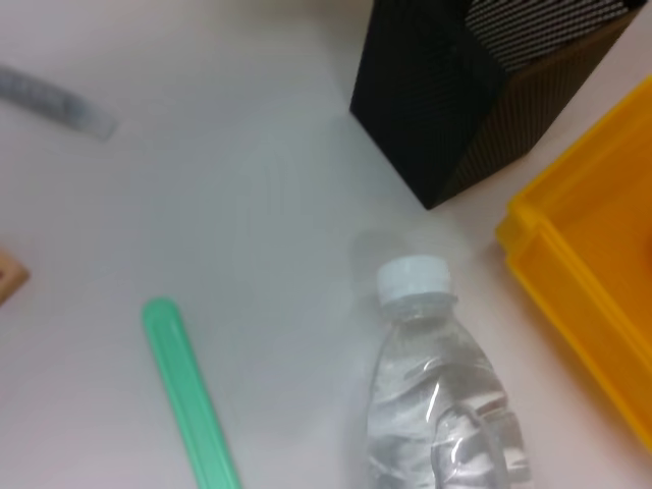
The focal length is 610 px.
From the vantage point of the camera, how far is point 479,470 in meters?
0.226

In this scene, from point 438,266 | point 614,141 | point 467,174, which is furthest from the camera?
point 467,174

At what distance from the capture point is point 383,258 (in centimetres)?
30.3

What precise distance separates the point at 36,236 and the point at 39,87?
3.00 inches

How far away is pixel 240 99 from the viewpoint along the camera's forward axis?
329mm

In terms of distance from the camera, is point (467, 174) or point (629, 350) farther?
point (467, 174)

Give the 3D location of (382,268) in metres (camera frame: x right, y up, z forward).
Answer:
(0.021, -0.010, 0.266)

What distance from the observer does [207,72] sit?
13.13 inches

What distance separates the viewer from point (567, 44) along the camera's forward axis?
0.231 m

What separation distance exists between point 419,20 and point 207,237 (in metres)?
0.137

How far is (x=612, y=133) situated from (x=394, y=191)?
0.118m

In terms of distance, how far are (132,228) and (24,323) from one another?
0.062m

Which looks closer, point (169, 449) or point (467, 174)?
point (169, 449)

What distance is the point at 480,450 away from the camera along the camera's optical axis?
0.228 m

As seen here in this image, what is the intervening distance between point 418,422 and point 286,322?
79 millimetres

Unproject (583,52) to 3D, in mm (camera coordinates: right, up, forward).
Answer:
(96, 75, 240)

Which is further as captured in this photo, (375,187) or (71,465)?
(375,187)

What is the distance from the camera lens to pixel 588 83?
360 millimetres

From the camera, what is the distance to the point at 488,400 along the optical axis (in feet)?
0.784

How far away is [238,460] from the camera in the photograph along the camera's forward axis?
0.260m

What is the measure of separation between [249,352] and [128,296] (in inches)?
2.37

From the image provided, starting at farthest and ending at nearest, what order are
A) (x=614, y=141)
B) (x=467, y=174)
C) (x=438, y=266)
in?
1. (x=467, y=174)
2. (x=438, y=266)
3. (x=614, y=141)

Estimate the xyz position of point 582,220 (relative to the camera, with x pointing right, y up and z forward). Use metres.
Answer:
(0.128, 0.013, 0.321)
